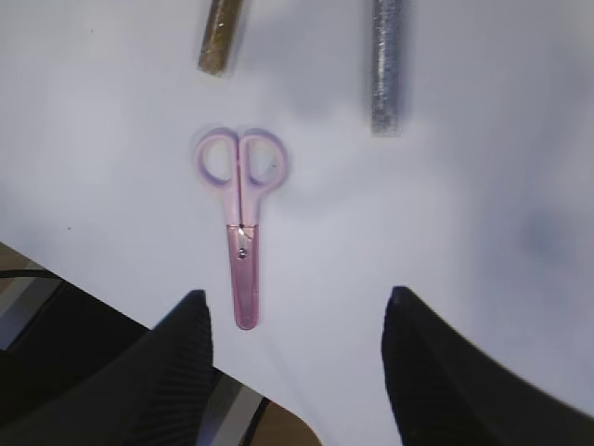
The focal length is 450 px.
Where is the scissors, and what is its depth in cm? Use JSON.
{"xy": [242, 192], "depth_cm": 26.9}
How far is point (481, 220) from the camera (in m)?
0.261
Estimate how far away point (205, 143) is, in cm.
26.6
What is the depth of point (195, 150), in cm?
26.8
